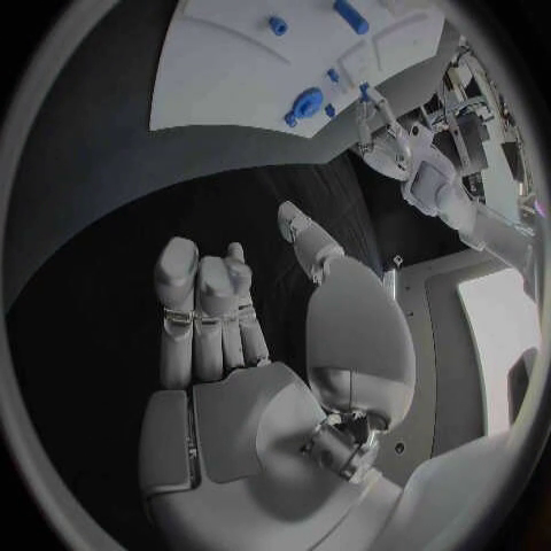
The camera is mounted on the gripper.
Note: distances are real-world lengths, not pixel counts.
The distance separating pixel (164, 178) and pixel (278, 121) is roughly 225 mm.
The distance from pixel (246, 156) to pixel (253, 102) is 154 mm.
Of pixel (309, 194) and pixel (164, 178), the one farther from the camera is pixel (309, 194).
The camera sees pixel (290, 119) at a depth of 231 mm.
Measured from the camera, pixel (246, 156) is 320 mm away.
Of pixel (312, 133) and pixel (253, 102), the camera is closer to pixel (253, 102).
